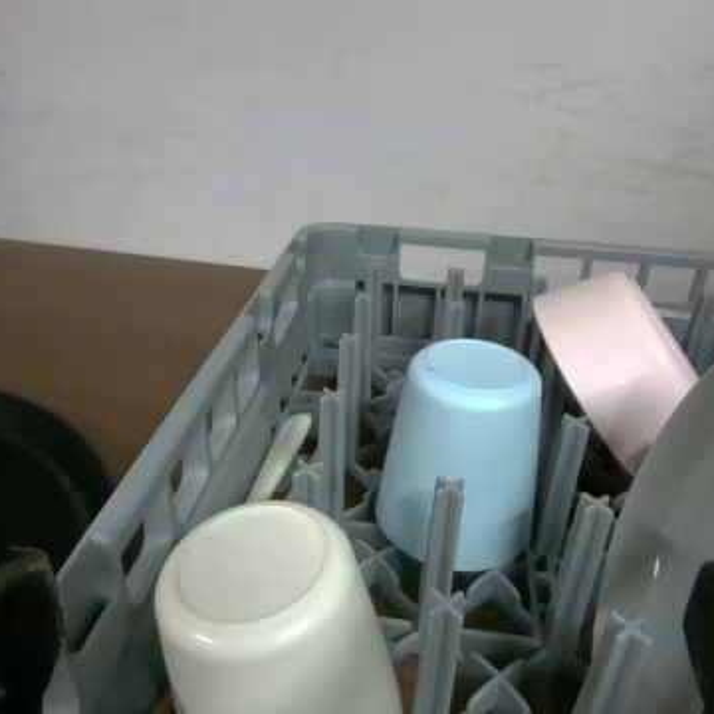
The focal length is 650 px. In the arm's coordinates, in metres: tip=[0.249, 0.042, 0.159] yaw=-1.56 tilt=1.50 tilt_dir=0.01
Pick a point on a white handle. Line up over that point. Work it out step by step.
White handle: pixel (276, 457)
Where the gripper would land: below the image
Error right in the image ≈ -0.045 m
Error up in the image ≈ 0.210 m
Image right, in the arm's axes = (cos(yaw), sin(yaw)) = (cos(-1.56), sin(-1.56)) = (0.011, -1.000)
Image up, in the arm's axes = (-sin(yaw), cos(yaw)) = (1.000, 0.011)
Move = error right · image right + error up · image up = -0.045 · (0.011, -1.000) + 0.210 · (1.000, 0.011) = (0.210, 0.047) m
Goal = tip + move = (0.249, 0.042) + (0.210, 0.047) = (0.459, 0.089) m
Distance to move = √(0.210² + 0.047²) = 0.215 m
Already lined up (within 0.02 m)? 0.215 ≥ 0.02, so no
